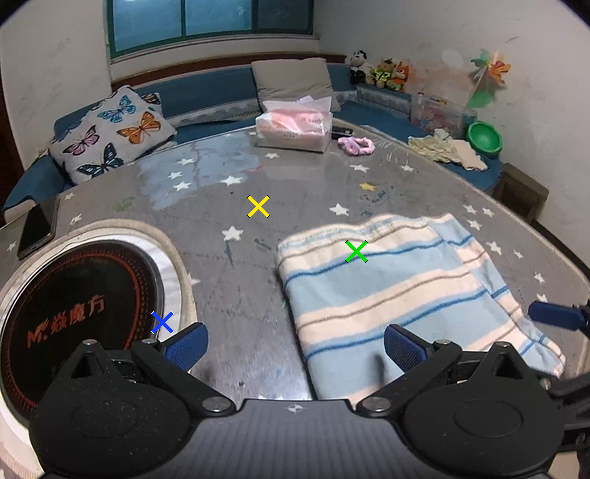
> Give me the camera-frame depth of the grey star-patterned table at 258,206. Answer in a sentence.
The distance from the camera to the grey star-patterned table at 258,206 comes out to 31.8 cm.
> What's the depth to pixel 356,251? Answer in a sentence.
The depth of pixel 356,251 is 21.6 cm.
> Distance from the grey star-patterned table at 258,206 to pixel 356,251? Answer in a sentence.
Measured in 3D, the distance from pixel 356,251 to the grey star-patterned table at 258,206 is 14.8 cm.
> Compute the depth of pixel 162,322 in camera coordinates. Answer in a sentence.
The depth at pixel 162,322 is 20.5 cm.
